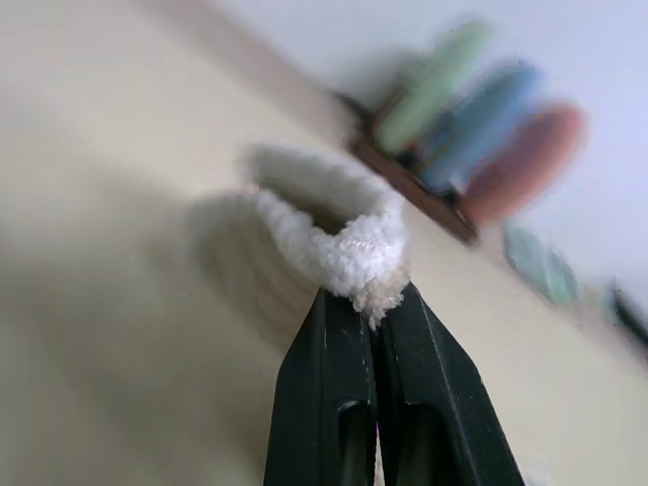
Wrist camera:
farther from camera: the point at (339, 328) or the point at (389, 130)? point at (389, 130)
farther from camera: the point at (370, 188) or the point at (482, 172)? point at (482, 172)
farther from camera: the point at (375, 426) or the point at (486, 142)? point at (486, 142)
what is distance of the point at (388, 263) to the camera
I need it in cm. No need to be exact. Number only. 7
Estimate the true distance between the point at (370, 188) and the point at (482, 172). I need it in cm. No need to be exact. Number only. 45
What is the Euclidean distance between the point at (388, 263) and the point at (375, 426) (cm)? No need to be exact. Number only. 3
